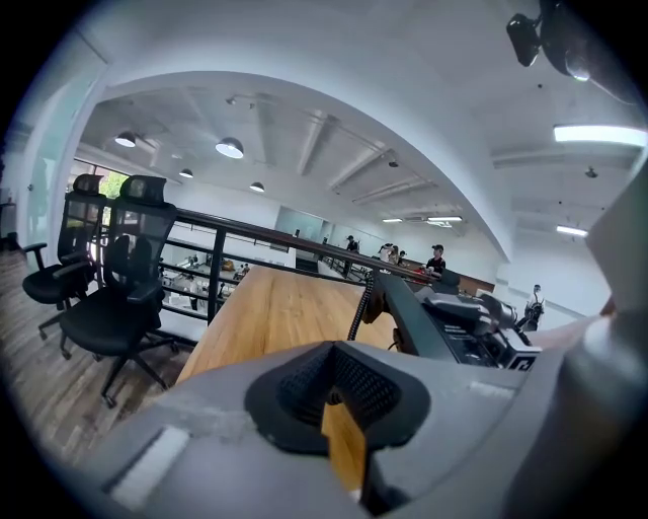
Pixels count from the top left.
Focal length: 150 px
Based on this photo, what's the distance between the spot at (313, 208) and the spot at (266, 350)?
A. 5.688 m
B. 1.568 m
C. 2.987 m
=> A.
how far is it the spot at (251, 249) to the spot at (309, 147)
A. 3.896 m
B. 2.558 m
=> A.
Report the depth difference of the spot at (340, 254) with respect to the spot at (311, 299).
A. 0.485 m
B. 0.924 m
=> A.
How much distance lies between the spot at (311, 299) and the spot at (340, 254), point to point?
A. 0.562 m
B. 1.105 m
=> A.
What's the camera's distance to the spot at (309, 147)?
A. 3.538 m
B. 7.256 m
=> A.
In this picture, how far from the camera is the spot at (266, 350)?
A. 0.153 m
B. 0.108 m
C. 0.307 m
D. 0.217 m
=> C.
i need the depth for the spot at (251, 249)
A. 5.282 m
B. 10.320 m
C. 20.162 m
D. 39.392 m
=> A.
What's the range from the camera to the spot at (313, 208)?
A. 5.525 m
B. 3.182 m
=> A.
